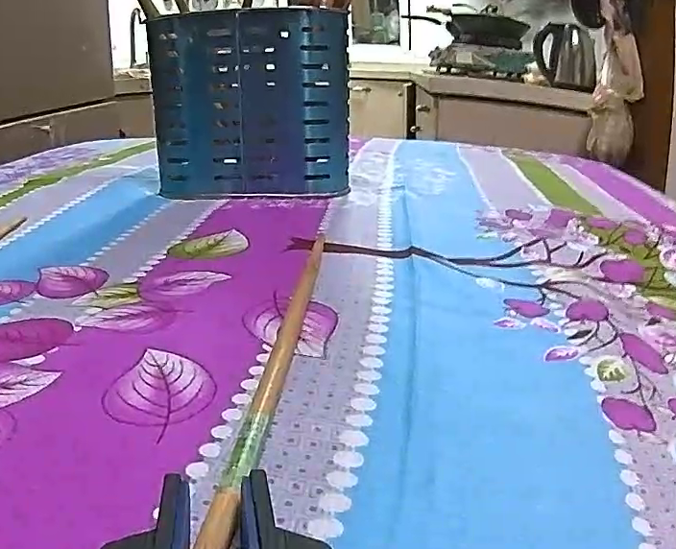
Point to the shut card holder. shut card holder not visible
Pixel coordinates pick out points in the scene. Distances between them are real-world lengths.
how far is it point (648, 44) to point (323, 399)
Round it. roughly 57 inches
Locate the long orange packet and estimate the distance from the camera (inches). long orange packet not visible
Guess how far the blue slotted utensil holder @ (248, 107) is from the lens. Round it. roughly 16 inches
